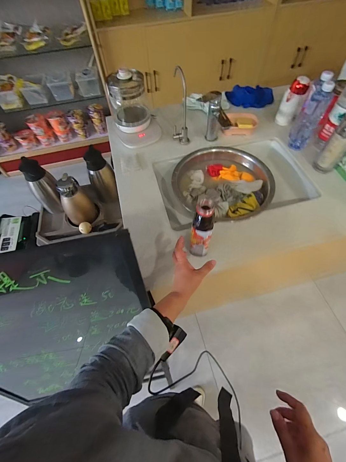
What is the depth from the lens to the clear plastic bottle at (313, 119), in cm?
78.0
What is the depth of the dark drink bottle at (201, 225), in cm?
56.2
